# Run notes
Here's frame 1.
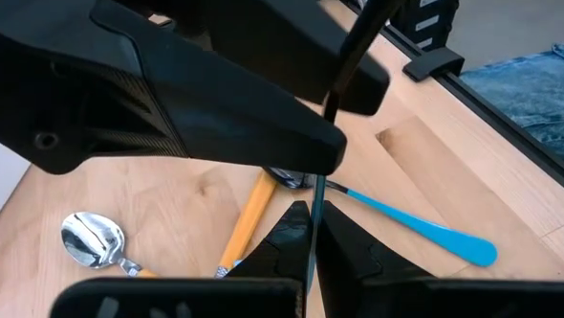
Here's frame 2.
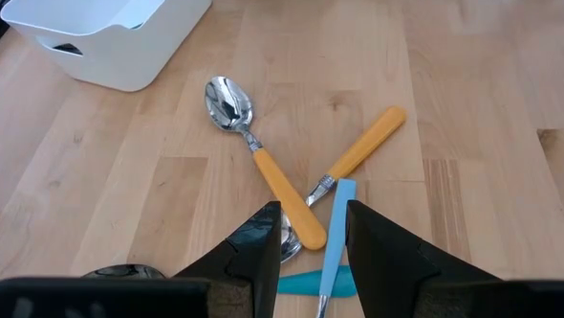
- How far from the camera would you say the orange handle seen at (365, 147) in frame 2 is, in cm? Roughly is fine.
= 26
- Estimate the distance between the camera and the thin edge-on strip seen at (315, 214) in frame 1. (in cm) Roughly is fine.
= 9
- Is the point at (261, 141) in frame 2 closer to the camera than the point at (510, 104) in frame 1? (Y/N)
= Y
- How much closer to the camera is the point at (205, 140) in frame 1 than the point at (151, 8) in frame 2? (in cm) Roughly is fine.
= 35
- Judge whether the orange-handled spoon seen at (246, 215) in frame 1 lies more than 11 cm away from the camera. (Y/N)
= Y
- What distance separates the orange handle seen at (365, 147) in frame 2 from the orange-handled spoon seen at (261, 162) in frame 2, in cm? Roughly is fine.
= 9
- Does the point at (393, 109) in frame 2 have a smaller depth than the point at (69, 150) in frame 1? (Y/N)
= N
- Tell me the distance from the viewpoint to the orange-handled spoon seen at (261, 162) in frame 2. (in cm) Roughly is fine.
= 26
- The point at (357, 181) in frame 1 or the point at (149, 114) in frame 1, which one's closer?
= point at (149, 114) in frame 1
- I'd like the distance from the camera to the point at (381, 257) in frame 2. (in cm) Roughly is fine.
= 7
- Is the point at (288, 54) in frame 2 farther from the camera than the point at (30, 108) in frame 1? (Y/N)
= Y
